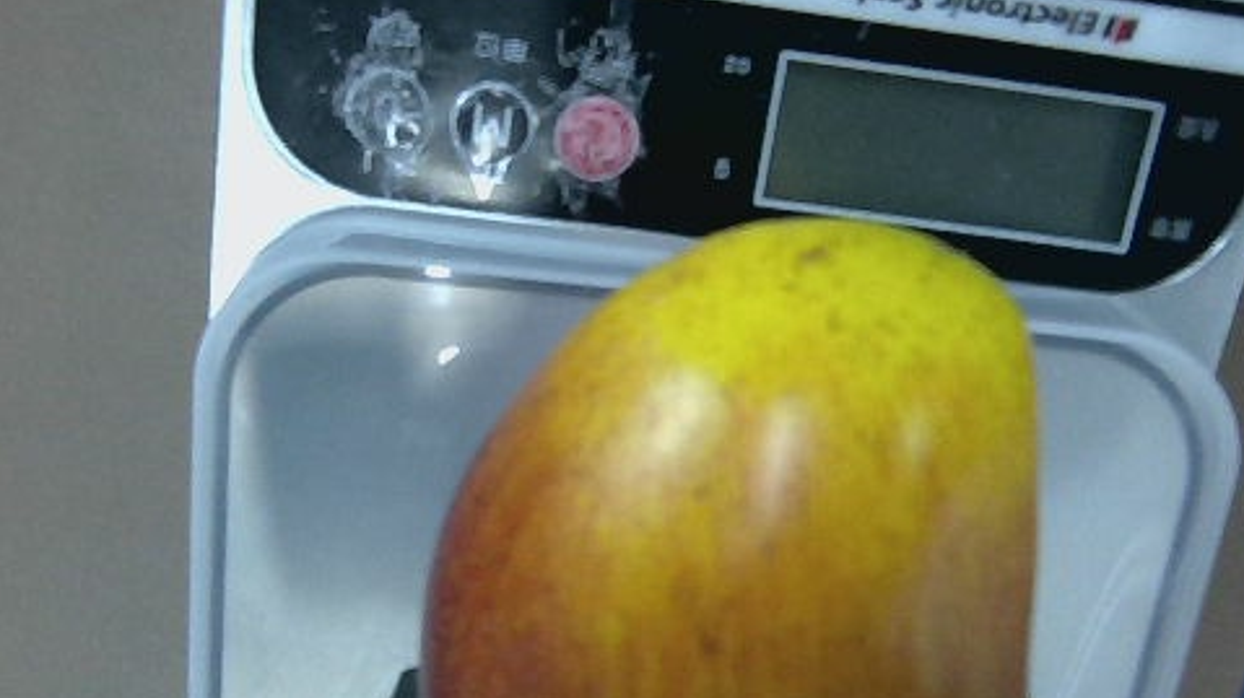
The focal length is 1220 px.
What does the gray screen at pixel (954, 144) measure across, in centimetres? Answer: 2.1
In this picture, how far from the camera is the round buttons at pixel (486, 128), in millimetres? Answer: 172
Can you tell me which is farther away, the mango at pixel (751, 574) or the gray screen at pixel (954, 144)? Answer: gray screen
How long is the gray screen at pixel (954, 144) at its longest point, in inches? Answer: 2.2
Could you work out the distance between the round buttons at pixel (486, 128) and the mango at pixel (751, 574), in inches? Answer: 3.4
